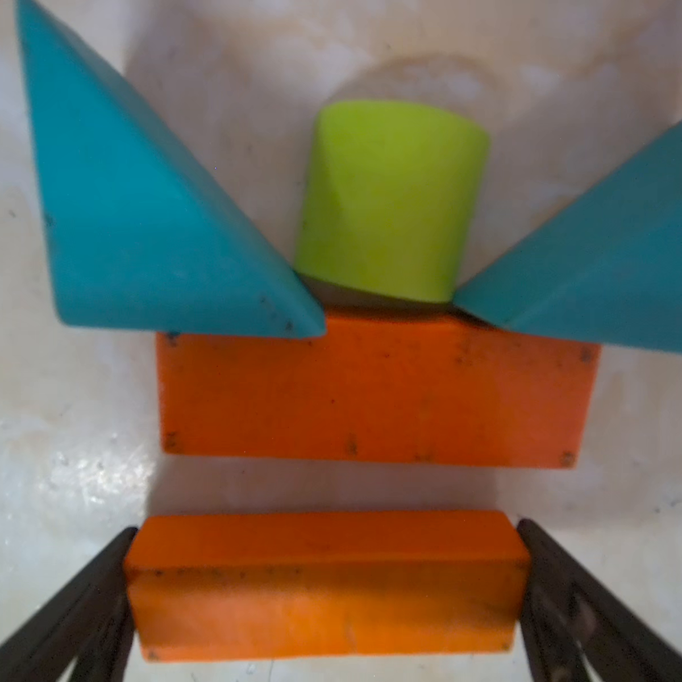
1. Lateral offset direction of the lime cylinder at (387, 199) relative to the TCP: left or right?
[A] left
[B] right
B
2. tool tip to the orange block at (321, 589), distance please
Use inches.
0.4in
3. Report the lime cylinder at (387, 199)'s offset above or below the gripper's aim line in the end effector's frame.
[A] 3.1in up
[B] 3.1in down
A
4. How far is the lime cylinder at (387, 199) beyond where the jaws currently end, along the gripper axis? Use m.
0.009m
